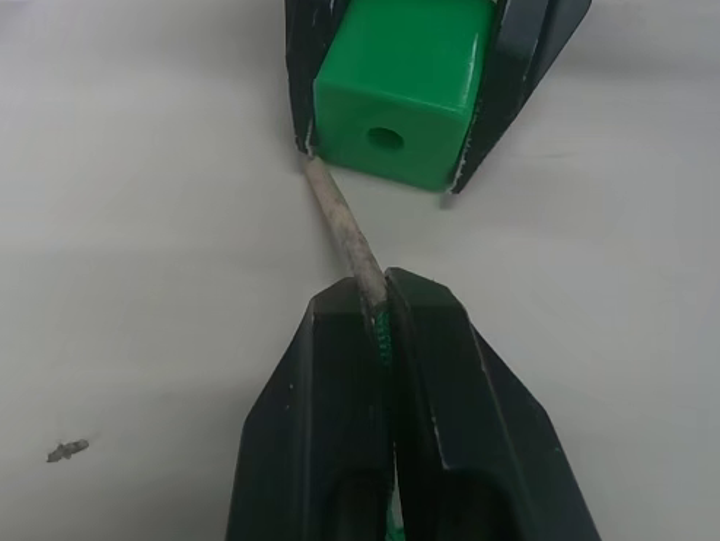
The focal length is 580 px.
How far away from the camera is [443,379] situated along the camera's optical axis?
67mm

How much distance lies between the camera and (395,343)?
78 mm

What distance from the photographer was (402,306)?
7.9 centimetres

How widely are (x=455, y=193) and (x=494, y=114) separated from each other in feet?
0.069

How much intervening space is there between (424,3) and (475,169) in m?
0.037

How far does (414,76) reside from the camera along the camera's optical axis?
0.376 ft

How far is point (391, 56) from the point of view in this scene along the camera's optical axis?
116 mm

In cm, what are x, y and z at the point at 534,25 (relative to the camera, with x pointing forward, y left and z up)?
(10.9, -3.3, 4.7)

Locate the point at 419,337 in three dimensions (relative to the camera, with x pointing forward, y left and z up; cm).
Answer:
(7.1, -0.7, -0.8)

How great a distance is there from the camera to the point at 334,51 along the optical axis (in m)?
0.116

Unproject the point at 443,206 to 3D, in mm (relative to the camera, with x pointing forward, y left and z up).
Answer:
(136, -19, 15)

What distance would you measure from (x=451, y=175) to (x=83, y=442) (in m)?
0.097

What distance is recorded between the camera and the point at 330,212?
126 mm

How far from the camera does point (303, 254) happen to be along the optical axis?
0.126m

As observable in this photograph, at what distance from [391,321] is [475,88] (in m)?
0.059

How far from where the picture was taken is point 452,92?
11.5cm

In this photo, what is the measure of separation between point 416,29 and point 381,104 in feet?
0.058
